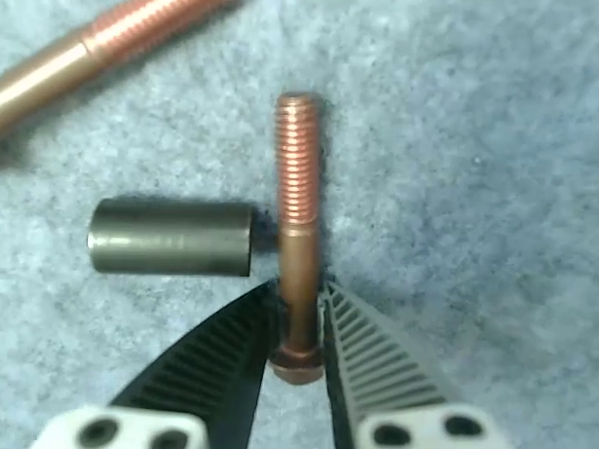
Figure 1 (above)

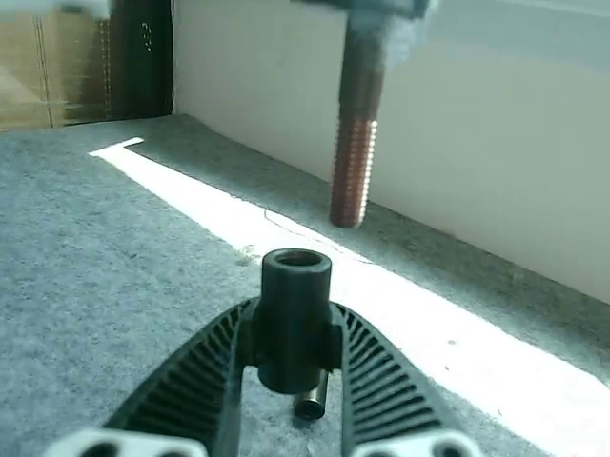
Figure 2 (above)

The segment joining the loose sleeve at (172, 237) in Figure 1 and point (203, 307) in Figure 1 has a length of 1.4 in.
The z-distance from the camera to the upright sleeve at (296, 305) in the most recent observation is 4.1 in.
